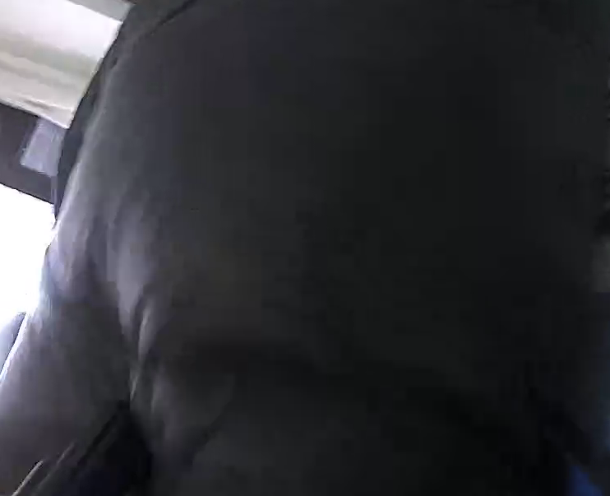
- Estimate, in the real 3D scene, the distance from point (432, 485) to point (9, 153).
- I get 2.90 meters.
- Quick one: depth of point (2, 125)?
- About 2.37 meters.
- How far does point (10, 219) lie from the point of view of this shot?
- Its depth is about 2.42 meters.
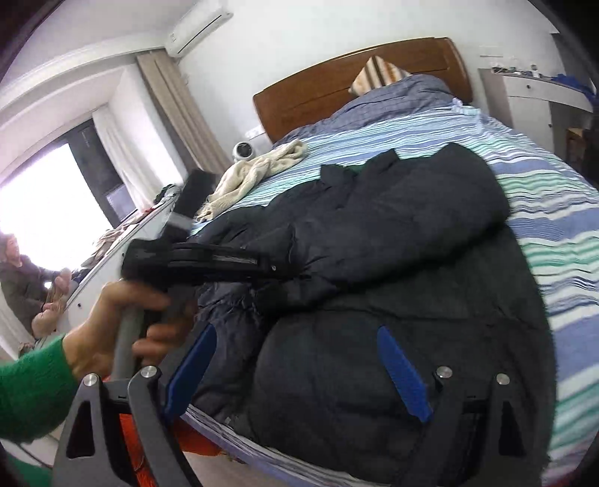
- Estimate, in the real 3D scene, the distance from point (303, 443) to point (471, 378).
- I get 0.12 meters.
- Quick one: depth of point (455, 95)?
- About 1.03 meters.
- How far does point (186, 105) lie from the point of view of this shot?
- Its depth is about 1.86 meters.
